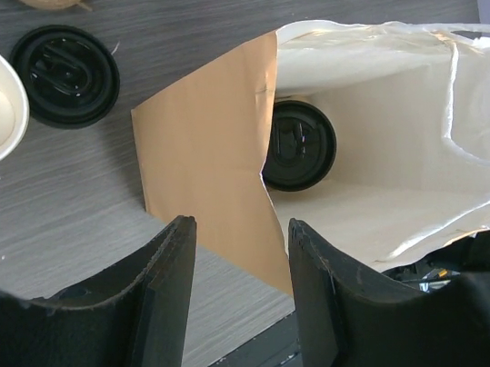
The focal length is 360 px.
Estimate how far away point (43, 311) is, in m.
0.042
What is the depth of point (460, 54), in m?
0.249
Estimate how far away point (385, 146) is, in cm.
34.8
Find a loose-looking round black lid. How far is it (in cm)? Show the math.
Pixel: (65, 75)
Endpoints: (46, 25), (89, 125)
Span in the image = √((89 − 46)² + (125 − 25)²) = 109 px
Physical span ≈ 8.9 cm
Distance = focal length × physical span ÷ span in the image = 360 × 8.9 ÷ 109 = 29.4 cm
